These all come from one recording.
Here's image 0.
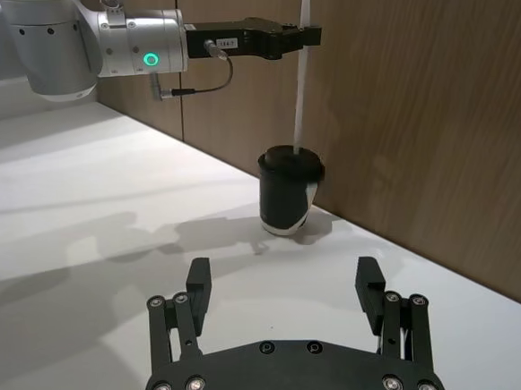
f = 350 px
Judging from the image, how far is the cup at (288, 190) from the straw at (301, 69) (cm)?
Around 13.9 cm.
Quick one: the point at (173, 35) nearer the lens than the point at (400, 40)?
Yep.
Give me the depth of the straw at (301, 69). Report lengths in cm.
Around 39.3 cm.
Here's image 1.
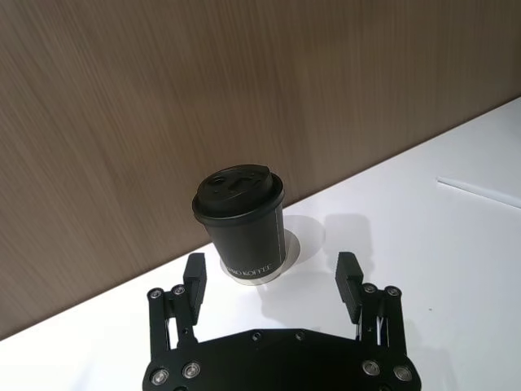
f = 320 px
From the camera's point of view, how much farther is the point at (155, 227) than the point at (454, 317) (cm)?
Around 12.0 cm.
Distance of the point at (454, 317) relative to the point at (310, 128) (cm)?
Around 26.3 cm.
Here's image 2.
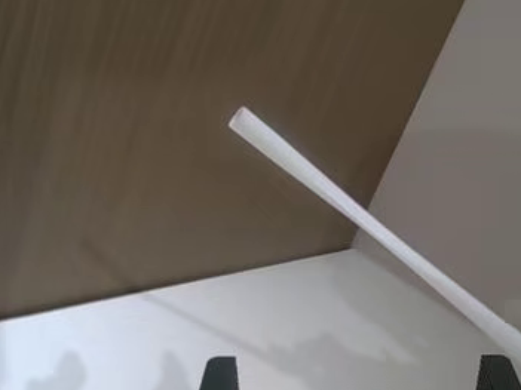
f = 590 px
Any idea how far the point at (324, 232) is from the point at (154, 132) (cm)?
Around 32.7 cm.
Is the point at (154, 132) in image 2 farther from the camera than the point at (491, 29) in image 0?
Yep.
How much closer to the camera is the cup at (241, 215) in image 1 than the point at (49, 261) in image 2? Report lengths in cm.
15.7 cm.
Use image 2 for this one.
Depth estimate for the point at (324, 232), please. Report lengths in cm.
Around 72.4 cm.
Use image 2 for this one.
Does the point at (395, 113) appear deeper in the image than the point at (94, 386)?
Yep.
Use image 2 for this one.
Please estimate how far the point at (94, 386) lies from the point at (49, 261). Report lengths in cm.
Around 9.4 cm.
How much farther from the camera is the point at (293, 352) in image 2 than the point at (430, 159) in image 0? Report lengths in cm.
8.7 cm.
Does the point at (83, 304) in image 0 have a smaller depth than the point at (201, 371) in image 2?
Yep.
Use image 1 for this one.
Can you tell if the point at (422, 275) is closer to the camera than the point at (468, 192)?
Yep.
